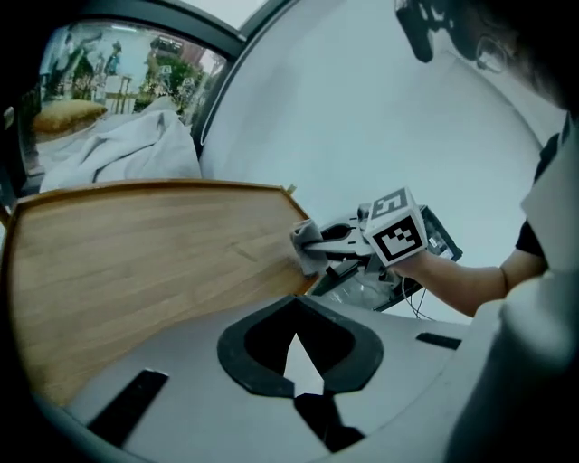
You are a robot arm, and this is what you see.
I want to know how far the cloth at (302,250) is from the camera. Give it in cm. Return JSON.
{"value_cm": 26.5}
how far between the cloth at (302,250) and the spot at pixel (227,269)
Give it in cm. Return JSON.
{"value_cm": 14.1}
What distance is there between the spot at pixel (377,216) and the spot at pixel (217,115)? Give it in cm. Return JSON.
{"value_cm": 64.8}
